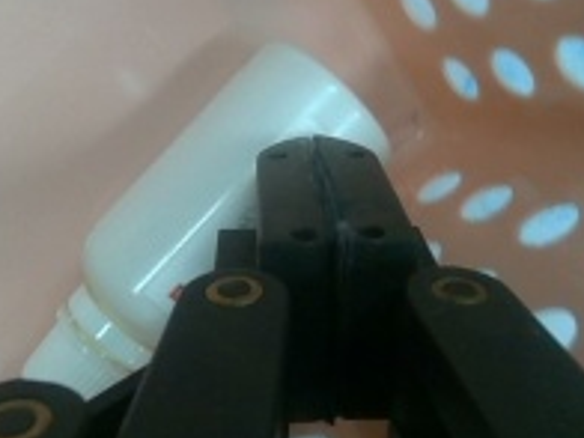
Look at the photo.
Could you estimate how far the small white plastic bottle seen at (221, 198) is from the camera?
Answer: 0.11 m
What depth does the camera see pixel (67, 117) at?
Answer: 0.12 m
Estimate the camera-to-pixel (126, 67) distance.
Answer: 0.12 m
